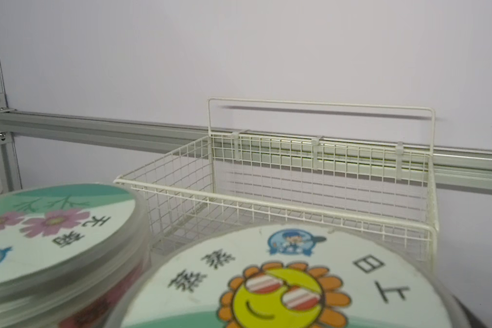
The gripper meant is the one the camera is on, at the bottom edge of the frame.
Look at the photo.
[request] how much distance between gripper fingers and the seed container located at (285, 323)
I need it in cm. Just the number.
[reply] 2.7
